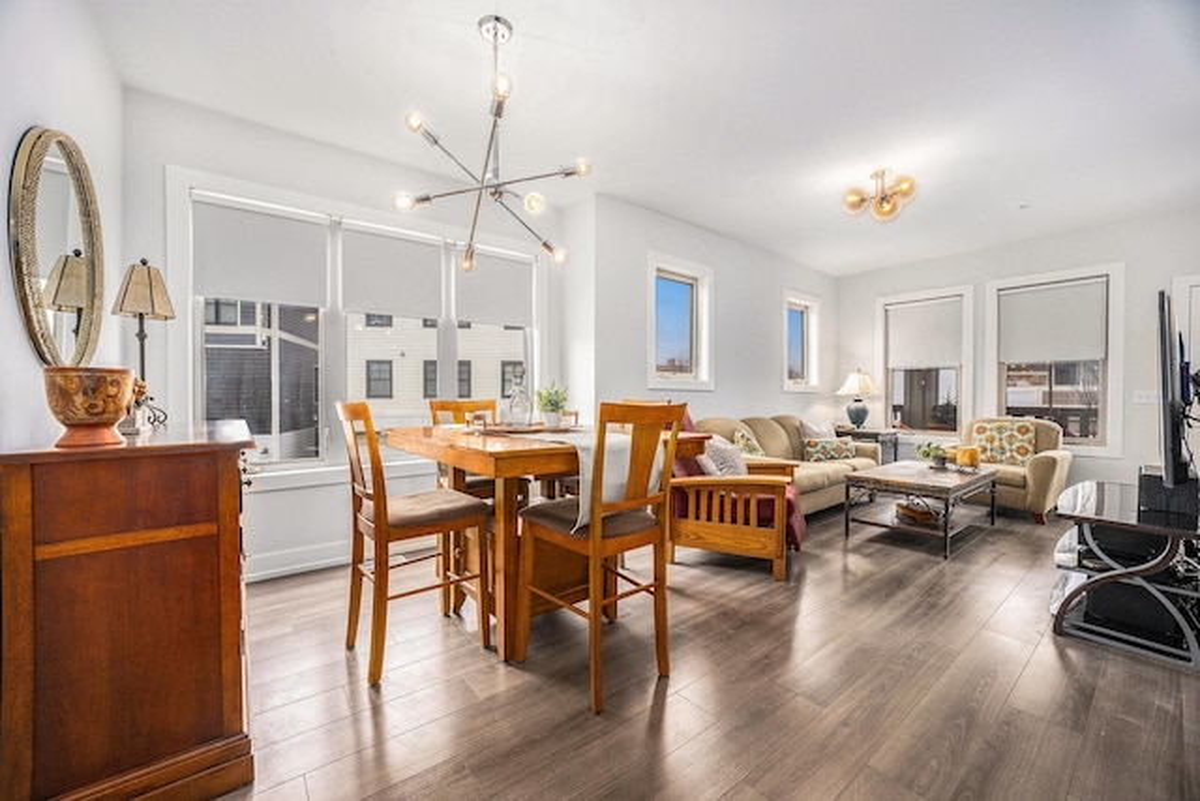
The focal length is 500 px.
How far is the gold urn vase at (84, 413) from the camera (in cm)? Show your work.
Endpoints: (44, 389), (136, 389)
Actual span ≈ 23.4 cm
Apparent span = 136 - 44 = 92 px
Depth = focal length * actual span / apparent span = 500 * 23.4 / 92 = 127.2 cm
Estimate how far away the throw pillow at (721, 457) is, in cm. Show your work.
Endpoints: (695, 458), (745, 458)
Actual span ≈ 34.6 cm
Apparent span = 745 - 695 = 50 px
Depth = focal length * actual span / apparent span = 500 * 34.6 / 50 = 346.0 cm
